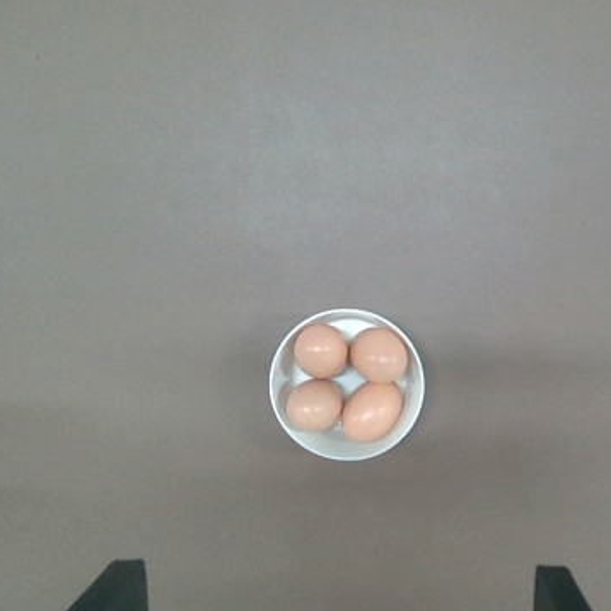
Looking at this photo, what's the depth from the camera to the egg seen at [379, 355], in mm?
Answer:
498 mm.
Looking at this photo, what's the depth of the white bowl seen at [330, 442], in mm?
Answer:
518 mm.
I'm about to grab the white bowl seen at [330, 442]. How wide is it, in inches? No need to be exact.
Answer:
5 in.
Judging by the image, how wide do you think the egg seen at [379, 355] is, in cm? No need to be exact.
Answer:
4 cm.
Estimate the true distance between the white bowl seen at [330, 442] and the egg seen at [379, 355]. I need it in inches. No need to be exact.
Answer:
3 in.
